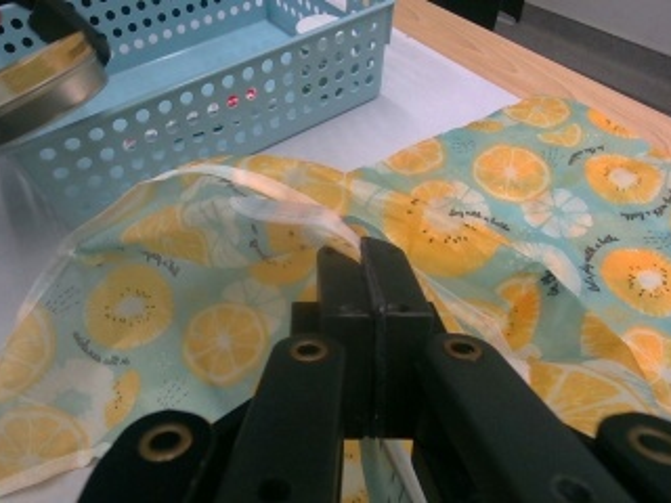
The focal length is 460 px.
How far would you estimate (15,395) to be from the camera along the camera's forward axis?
0.220 m

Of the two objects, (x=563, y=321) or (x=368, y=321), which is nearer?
(x=368, y=321)

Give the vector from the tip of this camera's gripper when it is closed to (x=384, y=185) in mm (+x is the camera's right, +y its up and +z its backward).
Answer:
(30, 52, -207)

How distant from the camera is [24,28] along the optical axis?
0.372 m

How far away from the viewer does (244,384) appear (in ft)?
0.761

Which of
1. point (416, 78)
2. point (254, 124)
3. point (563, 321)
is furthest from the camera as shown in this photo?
point (416, 78)

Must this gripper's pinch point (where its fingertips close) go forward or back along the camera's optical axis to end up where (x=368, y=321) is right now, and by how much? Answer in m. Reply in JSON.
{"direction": "back", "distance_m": 0.031}

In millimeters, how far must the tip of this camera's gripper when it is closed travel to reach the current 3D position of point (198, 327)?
144

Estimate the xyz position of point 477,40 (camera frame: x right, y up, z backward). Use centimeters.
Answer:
(14.8, 22.1, -48.2)

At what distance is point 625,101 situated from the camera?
1.323ft

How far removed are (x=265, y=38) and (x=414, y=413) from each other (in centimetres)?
46.4

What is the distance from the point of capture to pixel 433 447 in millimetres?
74

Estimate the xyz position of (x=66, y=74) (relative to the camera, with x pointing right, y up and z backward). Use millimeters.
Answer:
(-113, 74, -185)

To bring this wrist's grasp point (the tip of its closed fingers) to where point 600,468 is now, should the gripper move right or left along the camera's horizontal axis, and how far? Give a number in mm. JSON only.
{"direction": "right", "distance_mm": 25}

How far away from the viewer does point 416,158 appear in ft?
1.089

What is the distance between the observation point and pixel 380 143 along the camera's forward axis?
354mm

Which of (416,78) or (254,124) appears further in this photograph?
(416,78)

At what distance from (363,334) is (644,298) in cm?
24.3

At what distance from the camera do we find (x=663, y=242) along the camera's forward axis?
0.916 ft

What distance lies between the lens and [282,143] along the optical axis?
0.359 meters

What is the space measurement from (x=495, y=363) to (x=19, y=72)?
204 mm

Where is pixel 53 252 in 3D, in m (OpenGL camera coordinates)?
(-0.193, -0.001, -0.303)

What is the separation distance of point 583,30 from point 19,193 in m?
1.777

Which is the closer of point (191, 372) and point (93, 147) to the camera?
point (191, 372)

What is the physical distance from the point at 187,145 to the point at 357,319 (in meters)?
0.266

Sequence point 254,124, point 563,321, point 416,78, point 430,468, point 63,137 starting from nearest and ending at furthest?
point 430,468, point 563,321, point 63,137, point 254,124, point 416,78

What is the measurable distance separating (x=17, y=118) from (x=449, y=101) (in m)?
0.312
